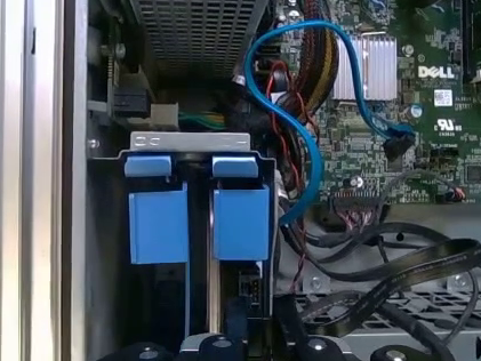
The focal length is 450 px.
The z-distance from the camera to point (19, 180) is 12 in.
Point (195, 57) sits 10 in from the camera.
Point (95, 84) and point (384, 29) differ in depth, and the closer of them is point (95, 84).
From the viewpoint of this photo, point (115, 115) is 7 in away.
